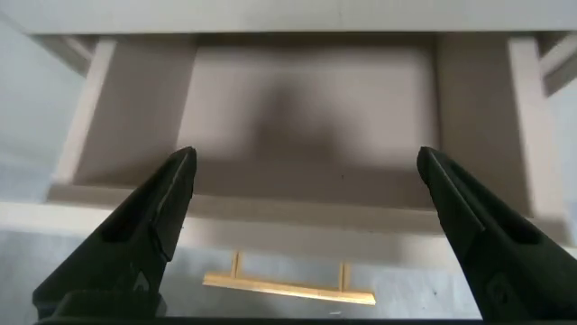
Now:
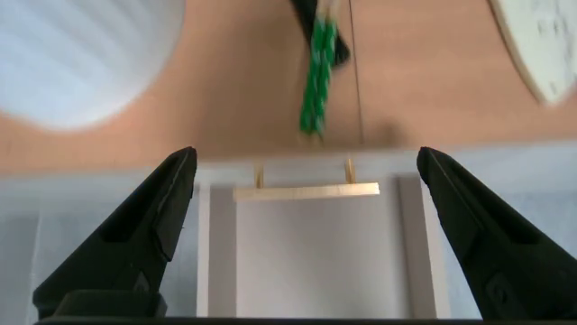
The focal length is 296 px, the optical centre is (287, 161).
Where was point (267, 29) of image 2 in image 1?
out of view
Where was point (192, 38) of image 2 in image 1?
out of view
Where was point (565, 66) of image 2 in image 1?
out of view
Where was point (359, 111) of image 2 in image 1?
out of view
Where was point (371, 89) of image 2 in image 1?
out of view
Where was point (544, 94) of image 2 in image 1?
out of view
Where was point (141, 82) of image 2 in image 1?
out of view
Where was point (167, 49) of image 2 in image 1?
out of view
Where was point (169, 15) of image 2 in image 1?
out of view
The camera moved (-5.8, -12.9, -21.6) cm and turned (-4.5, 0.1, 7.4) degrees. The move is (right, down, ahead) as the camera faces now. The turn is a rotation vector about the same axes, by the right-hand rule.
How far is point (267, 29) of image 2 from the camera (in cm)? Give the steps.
In image 1: out of view, so can't triangulate
Estimated depth ≈ 19.4 cm
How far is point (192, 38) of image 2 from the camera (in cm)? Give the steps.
In image 1: out of view, so can't triangulate
Estimated depth ≈ 20.4 cm
